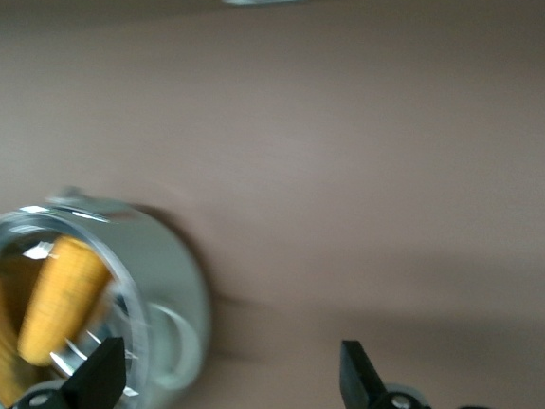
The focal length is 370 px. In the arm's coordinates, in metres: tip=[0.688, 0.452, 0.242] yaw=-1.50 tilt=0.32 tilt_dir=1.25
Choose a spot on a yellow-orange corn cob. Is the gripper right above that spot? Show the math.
Yellow-orange corn cob: at (73, 275)
Where the gripper would land: (315, 270)
Error right in the picture ≈ -0.238 m
Error up in the picture ≈ 0.001 m
Picture right, in the arm's axes = (cos(yaw), sin(yaw)) = (cos(-1.50), sin(-1.50)) = (0.071, -0.997)
Picture up, in the arm's axes = (-sin(yaw), cos(yaw)) = (0.997, 0.071)
Move = error right · picture right + error up · picture up = -0.238 · (0.071, -0.997) + 0.001 · (0.997, 0.071) = (-0.016, 0.237) m
New position = tip + move = (0.688, 0.452) + (-0.016, 0.237) = (0.672, 0.689) m
Length of the move = √((-0.016)² + 0.237²) = 0.238 m
Lined up (within 0.02 m)? 0.238 ≥ 0.02, so no
